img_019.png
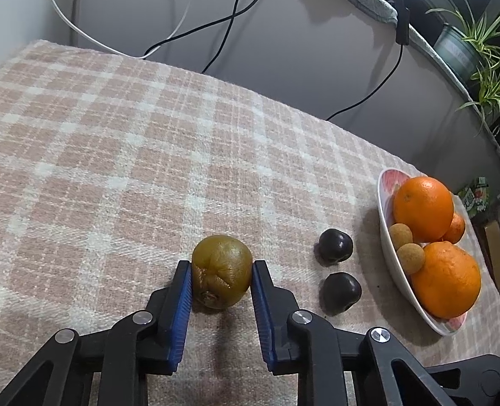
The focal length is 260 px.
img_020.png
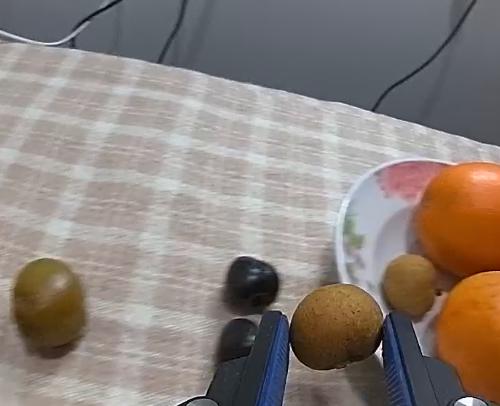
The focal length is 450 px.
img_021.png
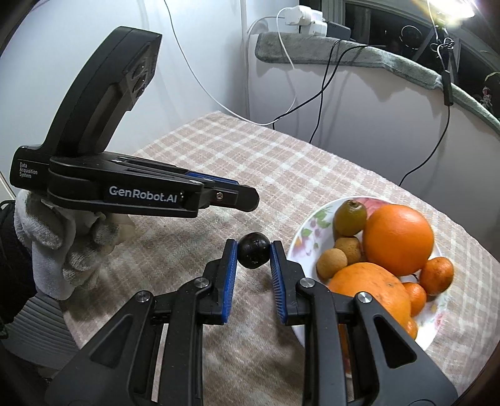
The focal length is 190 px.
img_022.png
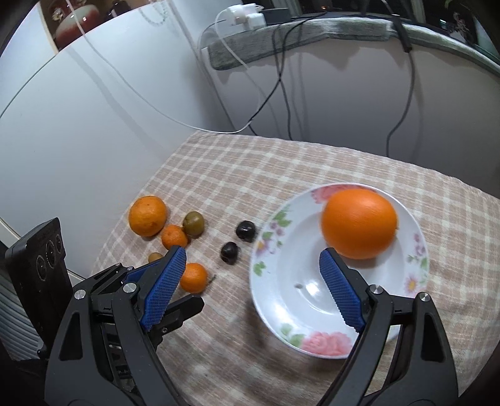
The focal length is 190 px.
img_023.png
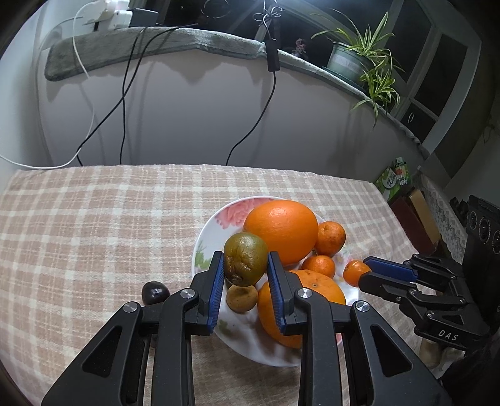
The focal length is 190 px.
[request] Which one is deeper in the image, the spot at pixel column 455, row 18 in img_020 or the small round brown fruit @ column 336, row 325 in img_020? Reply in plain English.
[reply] The spot at pixel column 455, row 18 in img_020, I'd say.
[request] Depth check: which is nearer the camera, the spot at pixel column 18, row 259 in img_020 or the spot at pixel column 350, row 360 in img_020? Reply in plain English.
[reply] Should be the spot at pixel column 350, row 360 in img_020.
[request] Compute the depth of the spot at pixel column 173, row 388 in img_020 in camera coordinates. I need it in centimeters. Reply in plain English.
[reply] Its depth is about 16.7 cm.
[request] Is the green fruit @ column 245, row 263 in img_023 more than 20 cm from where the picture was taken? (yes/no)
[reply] no
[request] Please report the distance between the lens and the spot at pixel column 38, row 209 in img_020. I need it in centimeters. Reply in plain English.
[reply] Its depth is about 21.0 cm.
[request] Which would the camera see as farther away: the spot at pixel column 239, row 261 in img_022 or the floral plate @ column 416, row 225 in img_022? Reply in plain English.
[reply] The spot at pixel column 239, row 261 in img_022 is deeper.
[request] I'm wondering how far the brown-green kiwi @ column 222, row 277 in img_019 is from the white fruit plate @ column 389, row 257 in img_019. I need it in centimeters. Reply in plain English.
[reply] About 13.4 cm.
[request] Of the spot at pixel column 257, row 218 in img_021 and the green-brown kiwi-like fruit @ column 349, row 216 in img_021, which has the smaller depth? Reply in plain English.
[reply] The green-brown kiwi-like fruit @ column 349, row 216 in img_021, it seems.
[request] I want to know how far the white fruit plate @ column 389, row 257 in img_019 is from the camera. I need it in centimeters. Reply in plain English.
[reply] Maybe 17.3 cm.
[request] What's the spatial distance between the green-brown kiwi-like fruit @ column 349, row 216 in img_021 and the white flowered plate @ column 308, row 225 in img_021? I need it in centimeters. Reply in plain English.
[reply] Roughly 3.8 cm.
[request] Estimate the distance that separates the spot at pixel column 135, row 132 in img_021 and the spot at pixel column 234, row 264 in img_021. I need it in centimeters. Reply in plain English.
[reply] 34.9 cm
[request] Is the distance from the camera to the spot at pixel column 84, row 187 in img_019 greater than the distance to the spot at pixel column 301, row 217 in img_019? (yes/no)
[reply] no
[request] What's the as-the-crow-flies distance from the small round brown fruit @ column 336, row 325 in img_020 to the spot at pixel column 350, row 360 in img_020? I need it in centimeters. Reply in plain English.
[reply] The distance is about 1.2 cm.
